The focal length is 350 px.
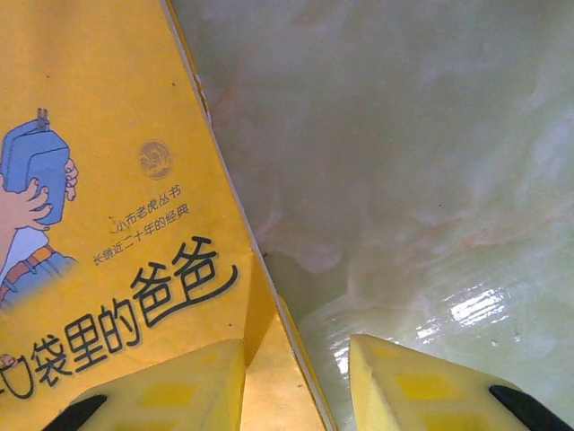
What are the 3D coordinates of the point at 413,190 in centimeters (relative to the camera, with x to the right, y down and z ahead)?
(3.5, -0.7, 9.7)

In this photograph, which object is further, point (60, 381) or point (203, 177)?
point (60, 381)

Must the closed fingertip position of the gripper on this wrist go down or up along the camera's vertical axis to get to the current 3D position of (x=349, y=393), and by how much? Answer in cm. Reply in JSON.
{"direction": "down", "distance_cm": 2.1}

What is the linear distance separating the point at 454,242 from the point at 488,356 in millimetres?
37

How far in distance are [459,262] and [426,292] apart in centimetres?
1.3

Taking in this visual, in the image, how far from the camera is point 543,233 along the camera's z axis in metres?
0.09

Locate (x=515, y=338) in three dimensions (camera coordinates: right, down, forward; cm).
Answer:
(6.6, 3.6, 10.1)

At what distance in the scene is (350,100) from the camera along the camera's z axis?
0.10m

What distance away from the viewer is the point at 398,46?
3.56 inches

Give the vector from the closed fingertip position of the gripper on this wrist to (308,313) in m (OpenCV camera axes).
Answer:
(0.004, -0.006, 0.016)

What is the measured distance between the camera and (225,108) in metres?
0.10

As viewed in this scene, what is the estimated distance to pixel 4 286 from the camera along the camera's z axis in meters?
0.11

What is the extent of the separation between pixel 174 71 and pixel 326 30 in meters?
0.04

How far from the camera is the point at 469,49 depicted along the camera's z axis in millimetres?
88

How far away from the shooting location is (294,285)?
4.24 inches

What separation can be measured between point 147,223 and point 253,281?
33mm

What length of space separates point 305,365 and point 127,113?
8.4 cm

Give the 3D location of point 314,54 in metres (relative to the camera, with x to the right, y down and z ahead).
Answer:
(0.007, -0.044, 0.094)

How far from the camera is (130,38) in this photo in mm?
84

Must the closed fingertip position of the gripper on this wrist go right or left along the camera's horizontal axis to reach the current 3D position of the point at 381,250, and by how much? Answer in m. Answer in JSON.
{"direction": "right", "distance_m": 0.025}

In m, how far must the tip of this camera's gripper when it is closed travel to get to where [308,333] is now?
0.02

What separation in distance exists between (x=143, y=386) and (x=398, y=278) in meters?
0.07

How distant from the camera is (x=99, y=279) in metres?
0.10
